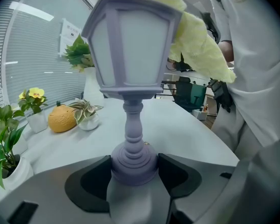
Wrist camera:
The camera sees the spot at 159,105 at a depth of 0.43 metres.
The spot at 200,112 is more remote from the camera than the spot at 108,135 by 1.63 metres.
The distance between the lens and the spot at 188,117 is 0.28 metres.
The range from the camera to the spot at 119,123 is 0.23 metres.
